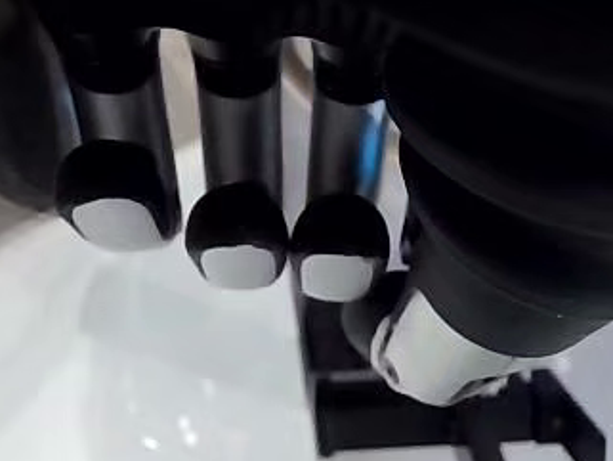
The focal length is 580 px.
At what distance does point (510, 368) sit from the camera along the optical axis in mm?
111

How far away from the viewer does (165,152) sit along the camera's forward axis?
0.111 m

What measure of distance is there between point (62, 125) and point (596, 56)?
0.351 feet

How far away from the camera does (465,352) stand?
0.348 feet

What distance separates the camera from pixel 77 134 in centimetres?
12.1

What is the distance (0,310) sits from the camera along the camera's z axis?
0.575 ft

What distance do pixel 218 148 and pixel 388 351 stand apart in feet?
0.182

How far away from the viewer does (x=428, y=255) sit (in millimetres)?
87

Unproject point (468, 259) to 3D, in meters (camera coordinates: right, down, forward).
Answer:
(0.021, 0.004, 0.075)

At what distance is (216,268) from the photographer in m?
0.116

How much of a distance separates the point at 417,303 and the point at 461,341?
0.011m

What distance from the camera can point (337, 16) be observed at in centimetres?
7.5

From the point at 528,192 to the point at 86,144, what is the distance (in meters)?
0.074

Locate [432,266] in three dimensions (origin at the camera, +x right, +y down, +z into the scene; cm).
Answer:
(2.0, 0.6, 8.9)

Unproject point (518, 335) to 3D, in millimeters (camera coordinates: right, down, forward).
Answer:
(36, 18, 96)

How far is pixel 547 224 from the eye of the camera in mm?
65
